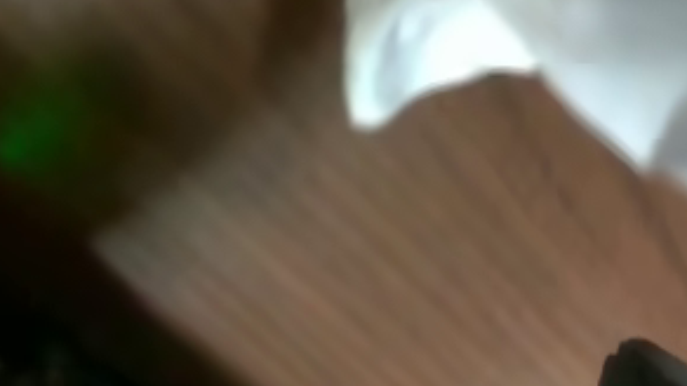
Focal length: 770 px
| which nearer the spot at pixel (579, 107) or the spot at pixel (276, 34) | the spot at pixel (579, 107) |
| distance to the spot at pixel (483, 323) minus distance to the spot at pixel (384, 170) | 3 centimeters |
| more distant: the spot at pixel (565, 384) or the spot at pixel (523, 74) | the spot at pixel (565, 384) |
